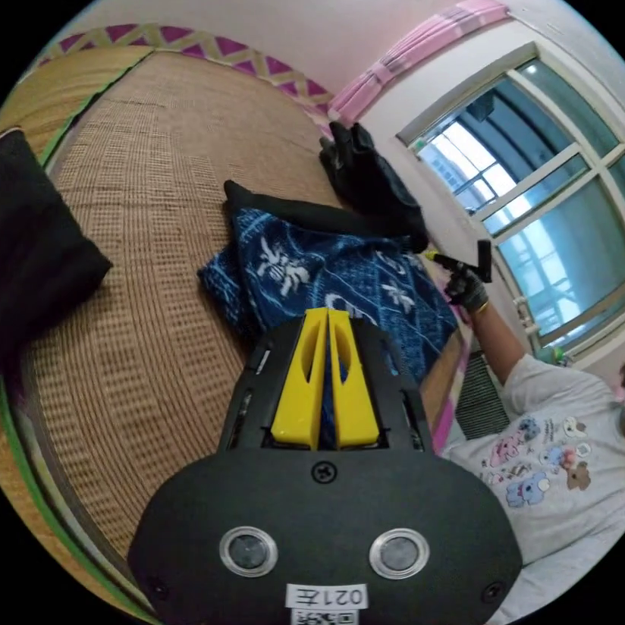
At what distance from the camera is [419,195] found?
1.21m

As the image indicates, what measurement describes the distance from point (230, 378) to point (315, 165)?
620 mm

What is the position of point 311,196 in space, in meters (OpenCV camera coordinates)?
(-0.006, -0.258, 0.434)

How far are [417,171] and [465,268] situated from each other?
1.18 metres

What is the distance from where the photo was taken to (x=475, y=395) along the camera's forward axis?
3.640ft

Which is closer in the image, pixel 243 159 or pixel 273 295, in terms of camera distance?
pixel 273 295

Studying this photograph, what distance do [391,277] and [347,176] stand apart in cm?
28.3

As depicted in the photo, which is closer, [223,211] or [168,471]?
[168,471]

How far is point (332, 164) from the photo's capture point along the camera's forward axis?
1.665 ft

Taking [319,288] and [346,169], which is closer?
[319,288]

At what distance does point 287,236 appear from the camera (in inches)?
11.44

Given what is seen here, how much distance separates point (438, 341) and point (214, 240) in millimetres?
505

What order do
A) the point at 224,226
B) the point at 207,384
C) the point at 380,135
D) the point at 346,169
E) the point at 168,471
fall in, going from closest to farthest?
1. the point at 168,471
2. the point at 207,384
3. the point at 224,226
4. the point at 346,169
5. the point at 380,135

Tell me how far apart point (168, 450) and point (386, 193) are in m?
0.62

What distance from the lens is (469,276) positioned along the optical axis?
447 mm

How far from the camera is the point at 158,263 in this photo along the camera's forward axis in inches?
7.30

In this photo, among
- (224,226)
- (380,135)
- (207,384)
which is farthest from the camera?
(380,135)

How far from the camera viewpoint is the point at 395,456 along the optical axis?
0.159ft

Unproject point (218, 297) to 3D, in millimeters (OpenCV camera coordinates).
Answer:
(-92, -14, 199)

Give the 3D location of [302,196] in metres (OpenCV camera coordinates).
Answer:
(-0.025, -0.240, 0.408)

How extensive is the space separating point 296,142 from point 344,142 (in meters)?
0.22

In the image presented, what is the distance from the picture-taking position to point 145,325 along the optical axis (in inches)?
6.17

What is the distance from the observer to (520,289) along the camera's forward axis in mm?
998
